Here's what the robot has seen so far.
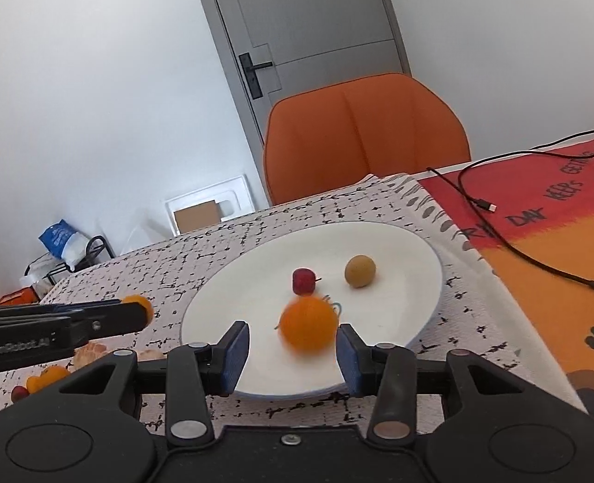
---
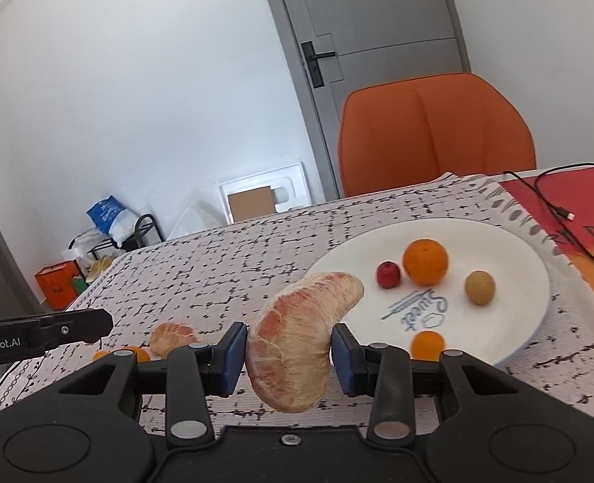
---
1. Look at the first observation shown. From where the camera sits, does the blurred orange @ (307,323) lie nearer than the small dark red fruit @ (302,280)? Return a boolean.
True
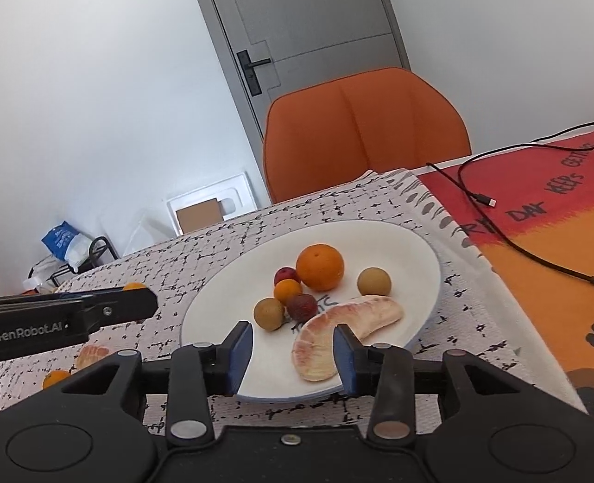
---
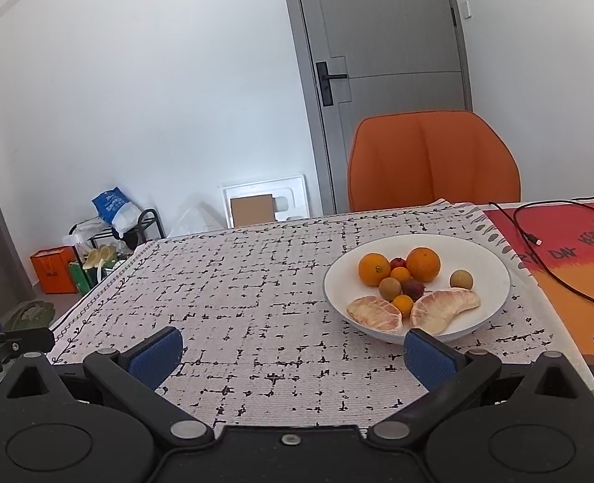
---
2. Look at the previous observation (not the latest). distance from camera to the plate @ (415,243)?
~262 millimeters.
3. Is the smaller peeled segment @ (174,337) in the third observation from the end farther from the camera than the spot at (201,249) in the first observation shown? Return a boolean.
False
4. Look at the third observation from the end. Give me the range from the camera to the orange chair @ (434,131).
~724 millimeters.
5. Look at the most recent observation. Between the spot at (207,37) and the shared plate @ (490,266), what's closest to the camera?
The shared plate @ (490,266).
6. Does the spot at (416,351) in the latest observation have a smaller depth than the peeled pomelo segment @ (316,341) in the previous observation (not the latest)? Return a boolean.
True
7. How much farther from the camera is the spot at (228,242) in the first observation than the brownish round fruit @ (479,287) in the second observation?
228 millimeters.
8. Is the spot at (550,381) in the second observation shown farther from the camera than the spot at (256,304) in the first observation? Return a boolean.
False
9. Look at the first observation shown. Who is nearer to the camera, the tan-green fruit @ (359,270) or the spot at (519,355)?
The spot at (519,355).
